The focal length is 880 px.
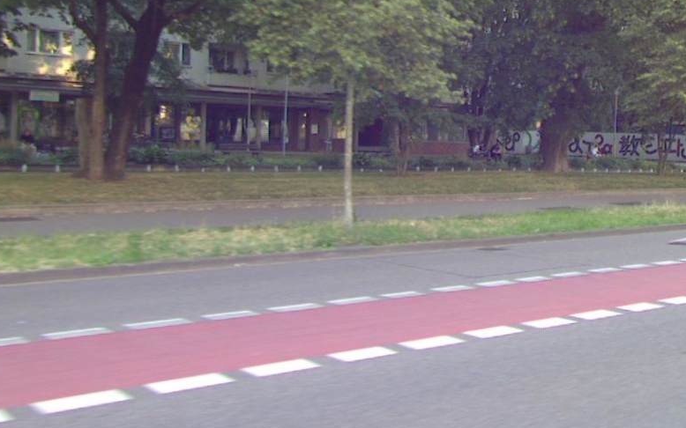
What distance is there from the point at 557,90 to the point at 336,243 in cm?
1403

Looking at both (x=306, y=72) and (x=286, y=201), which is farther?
(x=286, y=201)

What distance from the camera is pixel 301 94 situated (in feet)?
202

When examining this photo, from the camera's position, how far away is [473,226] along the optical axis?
15.3 m

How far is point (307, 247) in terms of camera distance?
41.0ft

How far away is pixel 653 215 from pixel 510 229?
4.71 metres

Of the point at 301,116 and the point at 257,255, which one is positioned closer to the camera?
the point at 257,255

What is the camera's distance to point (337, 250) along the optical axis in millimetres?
12674

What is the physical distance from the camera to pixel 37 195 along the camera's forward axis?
16.7m

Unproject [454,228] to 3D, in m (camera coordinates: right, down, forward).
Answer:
(1.89, 0.22, 14.72)

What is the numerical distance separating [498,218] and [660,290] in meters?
8.11

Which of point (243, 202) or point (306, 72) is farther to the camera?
point (243, 202)

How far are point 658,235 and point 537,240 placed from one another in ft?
8.76

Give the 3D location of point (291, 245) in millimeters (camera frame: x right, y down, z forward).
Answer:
(-707, 412, 12455)

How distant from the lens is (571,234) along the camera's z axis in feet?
51.4

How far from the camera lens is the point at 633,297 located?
8.98m

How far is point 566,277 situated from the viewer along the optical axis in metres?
10.4

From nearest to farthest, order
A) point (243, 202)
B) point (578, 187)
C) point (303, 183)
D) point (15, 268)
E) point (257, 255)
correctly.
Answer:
point (15, 268)
point (257, 255)
point (243, 202)
point (303, 183)
point (578, 187)

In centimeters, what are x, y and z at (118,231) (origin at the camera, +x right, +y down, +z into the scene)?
(-338, 24, 1357)

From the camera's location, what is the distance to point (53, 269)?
34.0ft

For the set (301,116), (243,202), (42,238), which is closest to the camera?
(42,238)

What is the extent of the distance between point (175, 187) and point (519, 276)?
10.3 meters

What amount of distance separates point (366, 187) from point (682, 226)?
7.43 metres
